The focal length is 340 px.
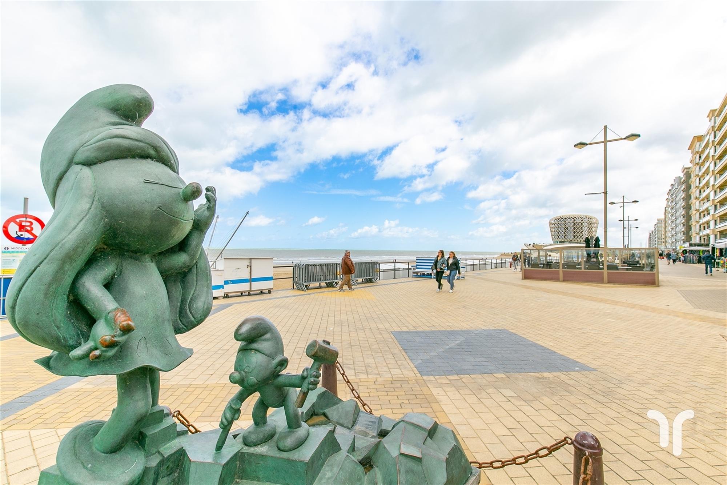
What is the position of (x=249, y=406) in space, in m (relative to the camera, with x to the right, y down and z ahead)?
(-1.34, 1.92, 3.95)

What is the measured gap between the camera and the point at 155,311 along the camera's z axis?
6.07ft

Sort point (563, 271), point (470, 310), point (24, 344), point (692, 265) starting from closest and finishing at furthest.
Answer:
point (24, 344) < point (470, 310) < point (563, 271) < point (692, 265)

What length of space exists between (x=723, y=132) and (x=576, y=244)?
1212 inches

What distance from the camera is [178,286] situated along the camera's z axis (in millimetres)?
2186

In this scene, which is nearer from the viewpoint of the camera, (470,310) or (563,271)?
(470,310)

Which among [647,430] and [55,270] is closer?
[55,270]

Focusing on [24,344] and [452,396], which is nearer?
[452,396]

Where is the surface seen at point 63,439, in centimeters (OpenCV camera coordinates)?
(-147, 97, 166)

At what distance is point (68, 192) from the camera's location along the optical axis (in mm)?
1666

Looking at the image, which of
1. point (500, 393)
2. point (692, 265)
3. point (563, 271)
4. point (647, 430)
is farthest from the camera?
point (692, 265)

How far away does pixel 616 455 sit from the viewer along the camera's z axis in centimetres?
297

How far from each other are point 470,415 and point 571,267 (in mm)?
17844

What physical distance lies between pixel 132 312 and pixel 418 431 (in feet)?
6.09

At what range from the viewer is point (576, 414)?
370 cm

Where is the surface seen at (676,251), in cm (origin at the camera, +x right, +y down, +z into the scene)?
(6262, 171, 6750)

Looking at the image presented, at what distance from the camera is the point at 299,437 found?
1907 mm

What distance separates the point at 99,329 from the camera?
1.54m

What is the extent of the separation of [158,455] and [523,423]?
3.32 m

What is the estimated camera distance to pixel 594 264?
57.4 feet

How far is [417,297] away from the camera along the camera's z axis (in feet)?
42.6

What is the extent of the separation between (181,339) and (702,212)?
2834 inches

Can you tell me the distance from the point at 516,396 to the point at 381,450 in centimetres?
276
